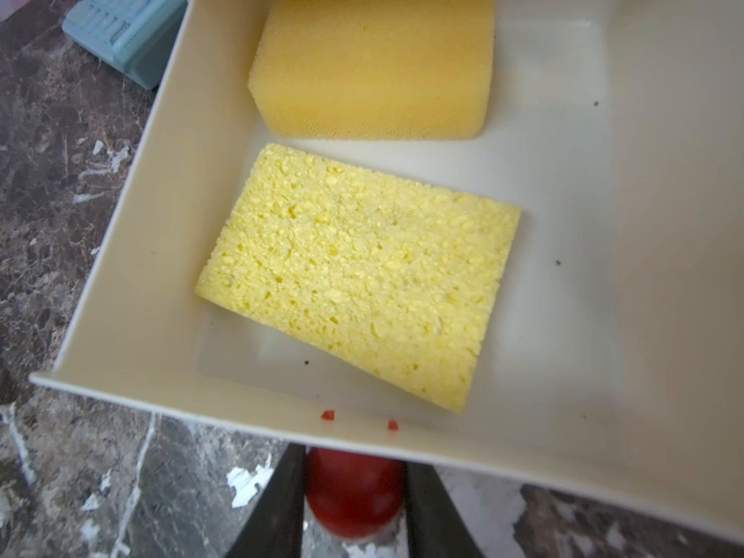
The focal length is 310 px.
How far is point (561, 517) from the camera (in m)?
0.113
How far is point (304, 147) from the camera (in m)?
0.173
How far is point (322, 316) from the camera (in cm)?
13.6
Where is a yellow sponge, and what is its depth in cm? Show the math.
Position in the image: (365, 68)
Opposite edges: (251, 69), (491, 69)
Apparent size = 491 - 251 = 240 px
Actual size ≈ 11.2 cm
Depth = focal length * actual size / apparent size = 310 * 11.2 / 240 = 14.5 cm
